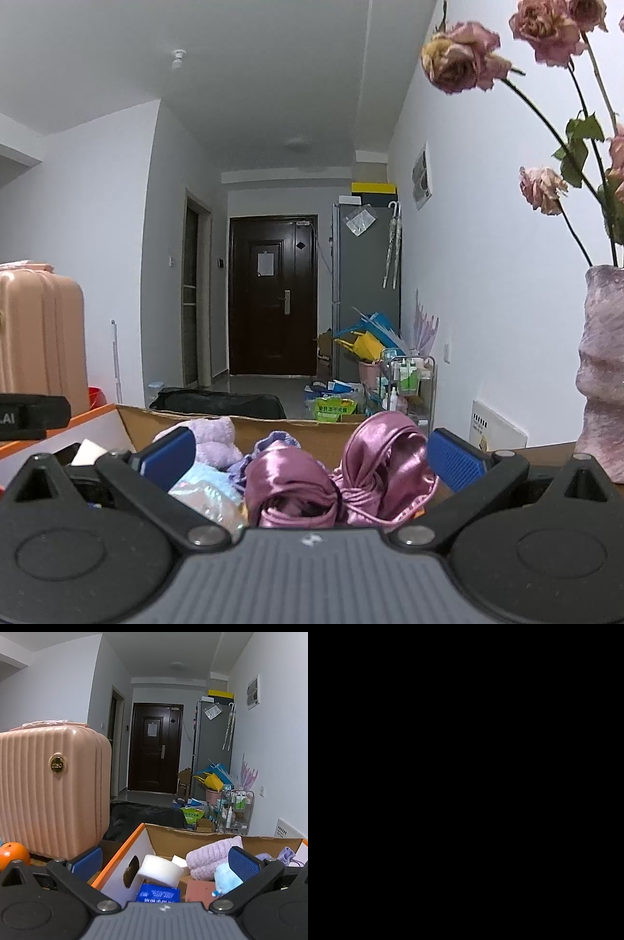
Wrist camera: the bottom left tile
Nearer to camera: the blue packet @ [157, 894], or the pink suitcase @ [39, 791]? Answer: the blue packet
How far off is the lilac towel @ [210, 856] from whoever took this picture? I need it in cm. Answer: approximately 27.3 cm
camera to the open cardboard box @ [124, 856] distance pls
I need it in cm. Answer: approximately 25.1 cm
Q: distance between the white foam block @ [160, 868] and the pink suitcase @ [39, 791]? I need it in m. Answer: approximately 0.217 m
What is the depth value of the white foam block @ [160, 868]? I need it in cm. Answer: approximately 24.7 cm
